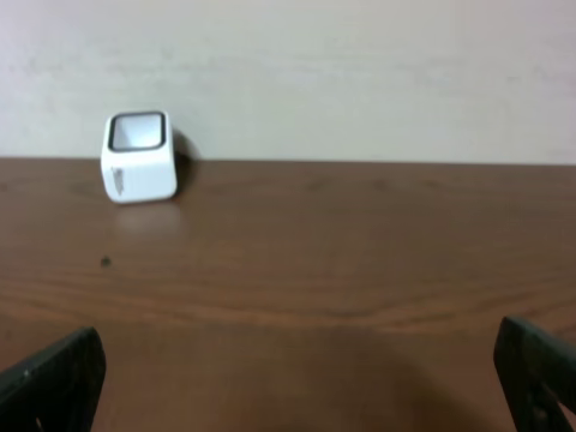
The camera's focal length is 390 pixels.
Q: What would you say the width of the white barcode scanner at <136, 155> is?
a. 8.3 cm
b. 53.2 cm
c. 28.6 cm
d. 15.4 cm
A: a.
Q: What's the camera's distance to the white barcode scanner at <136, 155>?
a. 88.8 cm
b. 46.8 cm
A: b.
